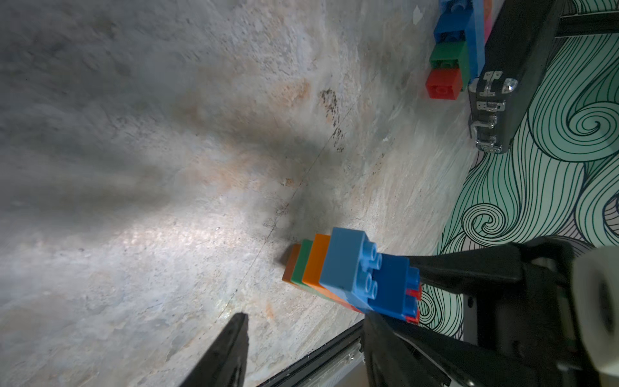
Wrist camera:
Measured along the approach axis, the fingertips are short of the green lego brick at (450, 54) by 223 millimetres.
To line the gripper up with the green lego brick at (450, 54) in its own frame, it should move 163 millimetres right and 113 millimetres up.
